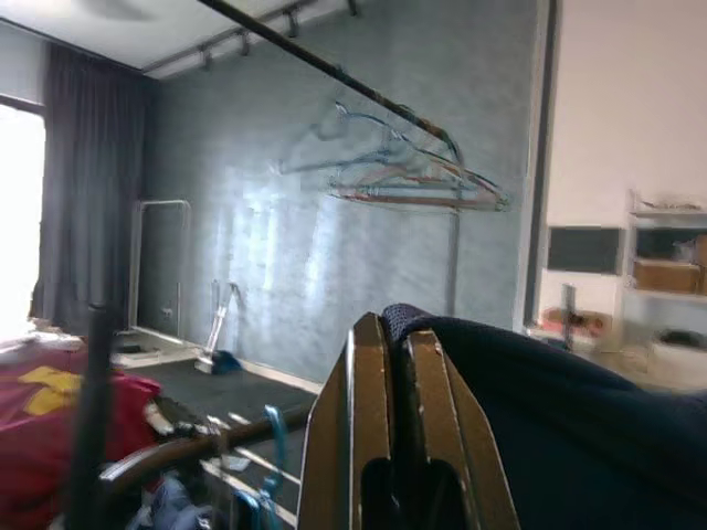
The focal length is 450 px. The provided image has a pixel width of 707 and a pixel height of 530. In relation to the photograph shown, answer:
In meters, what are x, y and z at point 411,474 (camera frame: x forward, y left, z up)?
(0.070, -0.008, -0.033)

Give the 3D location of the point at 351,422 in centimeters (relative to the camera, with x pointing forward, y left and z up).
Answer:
(6.8, 0.1, -2.4)

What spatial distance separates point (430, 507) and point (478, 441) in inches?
0.50

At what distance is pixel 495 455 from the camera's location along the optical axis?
0.226ft

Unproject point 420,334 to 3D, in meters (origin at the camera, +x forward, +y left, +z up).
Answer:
(0.090, -0.012, -0.014)

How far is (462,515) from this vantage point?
6.6cm

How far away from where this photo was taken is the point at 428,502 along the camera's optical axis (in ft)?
0.225

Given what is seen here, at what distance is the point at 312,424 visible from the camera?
7.7 cm

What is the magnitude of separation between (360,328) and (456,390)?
2.1 centimetres

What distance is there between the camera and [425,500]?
0.226 ft

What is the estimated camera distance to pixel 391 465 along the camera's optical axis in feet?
0.226

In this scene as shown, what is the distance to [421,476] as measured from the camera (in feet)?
0.224

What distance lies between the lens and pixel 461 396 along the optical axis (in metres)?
0.075

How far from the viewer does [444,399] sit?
0.072 m

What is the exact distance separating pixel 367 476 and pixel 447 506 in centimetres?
1.3
